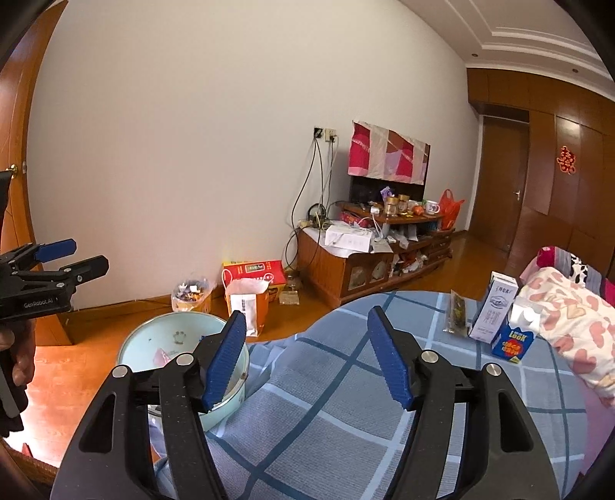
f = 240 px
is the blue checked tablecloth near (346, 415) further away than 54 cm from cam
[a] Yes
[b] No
b
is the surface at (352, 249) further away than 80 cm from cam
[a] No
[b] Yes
b
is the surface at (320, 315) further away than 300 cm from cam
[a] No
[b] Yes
a
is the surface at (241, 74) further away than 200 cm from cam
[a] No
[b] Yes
a
